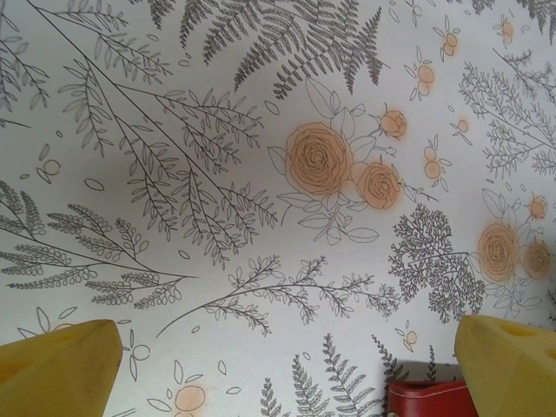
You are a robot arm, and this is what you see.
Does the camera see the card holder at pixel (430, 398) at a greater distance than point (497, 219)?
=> No.
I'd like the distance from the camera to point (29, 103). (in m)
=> Roughly 0.133 m.
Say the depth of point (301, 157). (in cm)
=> Roughly 17.7 cm.
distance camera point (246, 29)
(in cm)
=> Roughly 17.0 cm.
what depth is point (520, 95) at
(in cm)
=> Roughly 24.9 cm.
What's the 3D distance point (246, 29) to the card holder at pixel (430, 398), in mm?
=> Roughly 214 mm.
